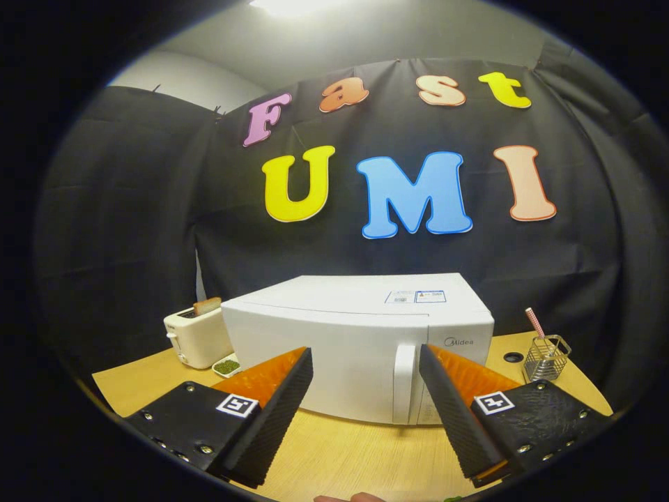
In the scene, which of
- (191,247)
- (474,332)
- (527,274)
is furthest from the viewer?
(191,247)

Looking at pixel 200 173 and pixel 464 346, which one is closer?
pixel 464 346

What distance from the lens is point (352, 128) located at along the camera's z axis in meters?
0.739

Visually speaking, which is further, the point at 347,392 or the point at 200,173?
the point at 200,173

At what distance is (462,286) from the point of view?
34.0cm

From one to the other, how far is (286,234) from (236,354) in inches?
22.19

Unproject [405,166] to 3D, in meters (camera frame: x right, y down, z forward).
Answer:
(0.218, -0.314, 0.665)

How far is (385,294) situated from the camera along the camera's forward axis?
1.155ft

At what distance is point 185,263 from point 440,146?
1209 mm

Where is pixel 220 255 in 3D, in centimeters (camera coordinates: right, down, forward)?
(-52.3, 1.8, 95.3)

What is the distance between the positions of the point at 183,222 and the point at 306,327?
101.2 cm

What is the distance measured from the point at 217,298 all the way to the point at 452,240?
738mm

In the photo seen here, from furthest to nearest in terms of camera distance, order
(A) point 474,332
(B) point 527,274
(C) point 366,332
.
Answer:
(B) point 527,274 > (C) point 366,332 > (A) point 474,332

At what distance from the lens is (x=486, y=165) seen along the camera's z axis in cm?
55.3

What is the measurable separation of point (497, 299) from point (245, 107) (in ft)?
5.065

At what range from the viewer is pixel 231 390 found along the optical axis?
0.081 meters

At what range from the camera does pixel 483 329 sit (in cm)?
19.2

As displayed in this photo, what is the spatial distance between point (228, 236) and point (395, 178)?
732 millimetres

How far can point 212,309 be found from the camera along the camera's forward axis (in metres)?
0.582

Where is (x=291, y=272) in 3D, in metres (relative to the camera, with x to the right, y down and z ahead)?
(-0.159, 0.091, 0.827)

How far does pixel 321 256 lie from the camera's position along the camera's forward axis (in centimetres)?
78.3

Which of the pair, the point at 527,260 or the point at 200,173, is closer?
the point at 527,260

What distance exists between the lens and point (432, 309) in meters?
0.252
